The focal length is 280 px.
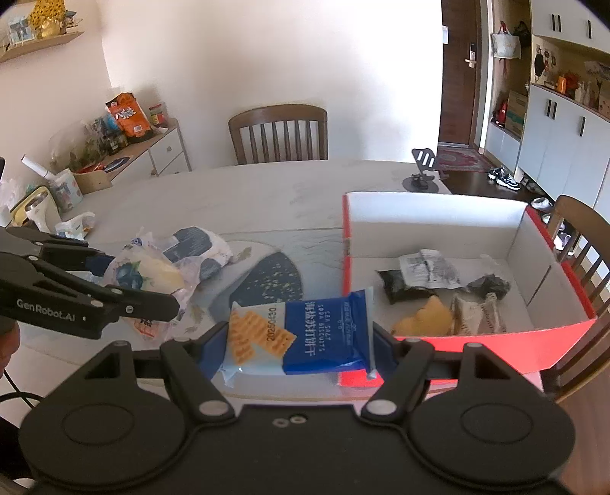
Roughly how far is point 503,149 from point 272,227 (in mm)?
2780

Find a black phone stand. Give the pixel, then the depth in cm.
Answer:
(421, 173), 50.8 cm

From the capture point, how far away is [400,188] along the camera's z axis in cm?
56.3

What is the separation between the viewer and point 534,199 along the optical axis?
1.709 metres

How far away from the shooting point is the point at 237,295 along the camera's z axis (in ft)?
1.279

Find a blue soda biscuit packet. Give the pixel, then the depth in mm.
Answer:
(301, 335), 124 mm

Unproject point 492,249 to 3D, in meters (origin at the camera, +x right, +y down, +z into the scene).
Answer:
(0.303, -0.017, 0.371)

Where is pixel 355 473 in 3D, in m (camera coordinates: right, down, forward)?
(0.010, 0.037, 0.039)

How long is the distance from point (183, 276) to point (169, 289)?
0.048 ft

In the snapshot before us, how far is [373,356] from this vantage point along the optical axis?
0.370 feet

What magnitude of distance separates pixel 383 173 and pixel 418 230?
0.962 ft

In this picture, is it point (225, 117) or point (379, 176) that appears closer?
point (379, 176)

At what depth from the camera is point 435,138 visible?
1203 mm

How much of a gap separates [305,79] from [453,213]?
1.062 meters

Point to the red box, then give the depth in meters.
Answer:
(496, 343), 0.188 meters

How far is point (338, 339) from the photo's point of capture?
0.120m

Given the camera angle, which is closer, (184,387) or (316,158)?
(184,387)

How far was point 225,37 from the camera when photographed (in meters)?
0.940

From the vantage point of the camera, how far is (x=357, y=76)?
3.445 ft
